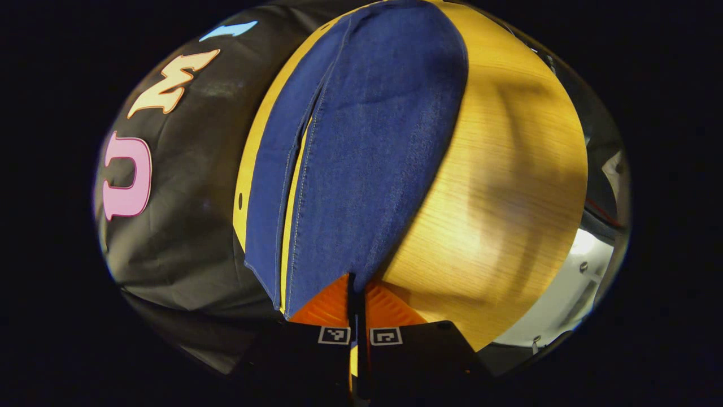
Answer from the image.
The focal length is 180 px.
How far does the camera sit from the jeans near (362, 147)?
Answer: Estimated at 13.6cm.
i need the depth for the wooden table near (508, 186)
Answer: Maybe 7.2cm.
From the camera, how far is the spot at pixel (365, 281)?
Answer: It's about 12.1cm away.
